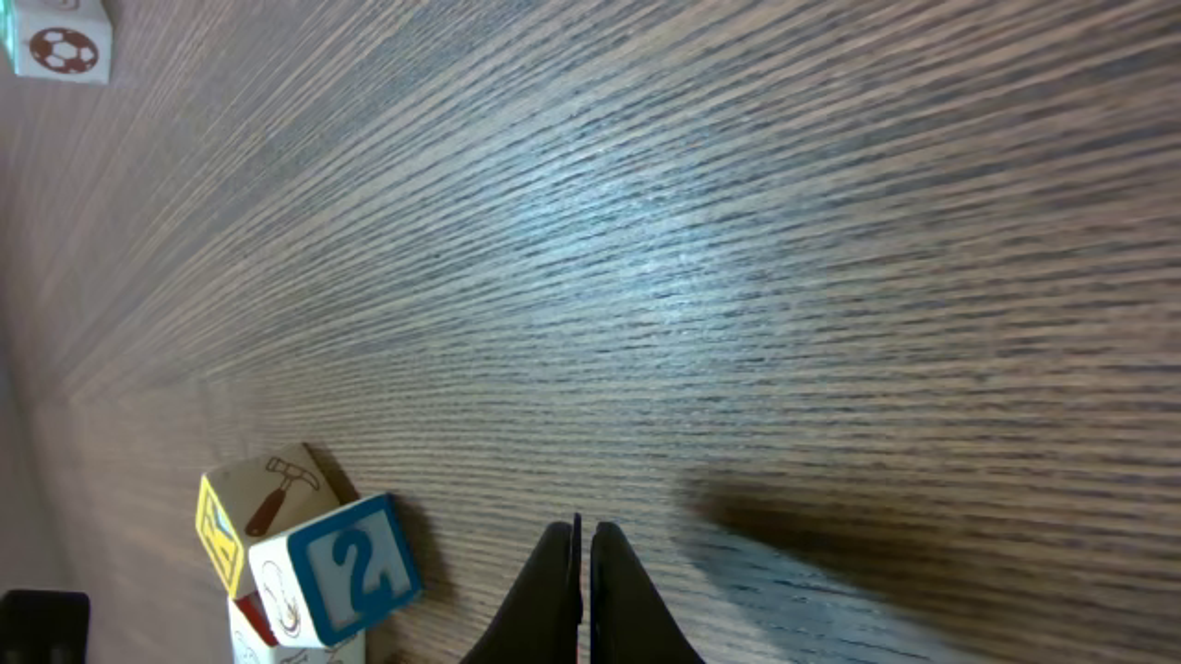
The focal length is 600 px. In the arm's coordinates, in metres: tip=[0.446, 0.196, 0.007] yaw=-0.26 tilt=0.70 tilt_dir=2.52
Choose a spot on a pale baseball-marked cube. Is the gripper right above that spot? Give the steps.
Pale baseball-marked cube: pixel (334, 569)
Going straight down, the gripper lands at: (644, 508)
Gap right in the image: about -0.078 m
Gap up in the image: about -0.036 m
Image right, in the arm's axes = (cos(yaw), sin(yaw)) = (cos(-0.26), sin(-0.26)) = (0.966, -0.257)
Image up, in the arm's axes = (-sin(yaw), cos(yaw)) = (0.257, 0.966)
Move = gap right * image right + gap up * image up = -0.078 * (0.966, -0.257) + (-0.036) * (0.257, 0.966) = (-0.085, -0.015) m
Target = tip + move = (0.446, 0.196) + (-0.085, -0.015) = (0.361, 0.181) m
Distance to move = sqrt((-0.085)^2 + (-0.015)^2) = 0.086 m
Lined up (within 0.02 m)? 0.086 >= 0.02, so no
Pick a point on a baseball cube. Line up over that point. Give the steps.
Baseball cube: pixel (56, 30)
Going straight down, the gripper lands at: (644, 508)
Gap right in the image: about -0.268 m
Gap up in the image: about 0.120 m
Image right, in the arm's axes = (cos(yaw), sin(yaw)) = (cos(-0.26), sin(-0.26)) = (0.966, -0.257)
Image up, in the arm's axes = (-sin(yaw), cos(yaw)) = (0.257, 0.966)
Move = gap right * image right + gap up * image up = -0.268 * (0.966, -0.257) + 0.120 * (0.257, 0.966) = (-0.228, 0.185) m
Target = tip + move = (0.446, 0.196) + (-0.228, 0.185) = (0.218, 0.381) m
Distance to move = sqrt((-0.228)^2 + 0.185^2) = 0.294 m
Lined up before the move (within 0.02 m)? 0.294 >= 0.02, so no
